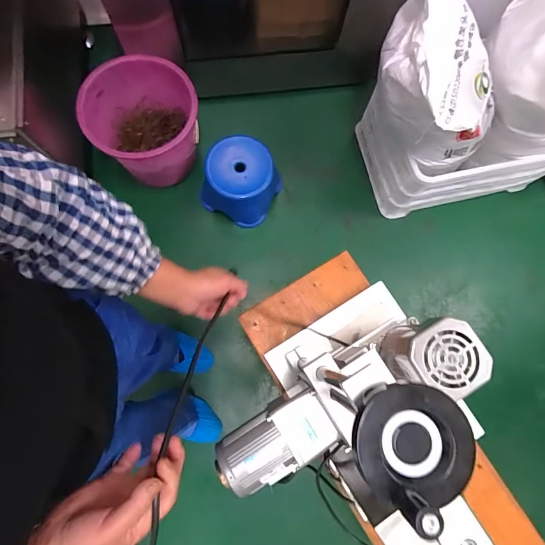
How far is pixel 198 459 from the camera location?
1185mm

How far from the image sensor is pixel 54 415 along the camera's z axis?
0.363m

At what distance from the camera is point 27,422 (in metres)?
0.351

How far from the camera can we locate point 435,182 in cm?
111.7

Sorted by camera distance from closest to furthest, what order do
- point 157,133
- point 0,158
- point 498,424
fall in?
point 0,158
point 498,424
point 157,133

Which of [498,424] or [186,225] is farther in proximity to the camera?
[186,225]

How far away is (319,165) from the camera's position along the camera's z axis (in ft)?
4.919

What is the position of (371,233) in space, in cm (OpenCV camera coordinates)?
(37.2, -14.8, 136.9)

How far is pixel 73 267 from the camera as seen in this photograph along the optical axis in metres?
0.393

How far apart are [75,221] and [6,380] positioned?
169mm

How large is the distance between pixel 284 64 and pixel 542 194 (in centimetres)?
112.2

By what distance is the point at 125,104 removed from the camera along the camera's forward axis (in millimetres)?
1296

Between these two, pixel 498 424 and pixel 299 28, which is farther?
pixel 299 28

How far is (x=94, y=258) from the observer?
40.2 centimetres

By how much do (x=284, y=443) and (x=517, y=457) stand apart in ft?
3.183

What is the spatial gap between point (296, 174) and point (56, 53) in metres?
1.245

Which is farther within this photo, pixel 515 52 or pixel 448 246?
pixel 448 246

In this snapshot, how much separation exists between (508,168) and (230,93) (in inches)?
41.37

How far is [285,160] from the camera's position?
1.520 m

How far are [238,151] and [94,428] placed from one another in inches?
39.94

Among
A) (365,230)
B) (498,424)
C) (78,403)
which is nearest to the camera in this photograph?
(78,403)

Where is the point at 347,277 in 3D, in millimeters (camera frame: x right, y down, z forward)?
(173, 11, 836)

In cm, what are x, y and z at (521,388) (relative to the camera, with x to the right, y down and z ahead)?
(85.4, 40.0, 124.5)
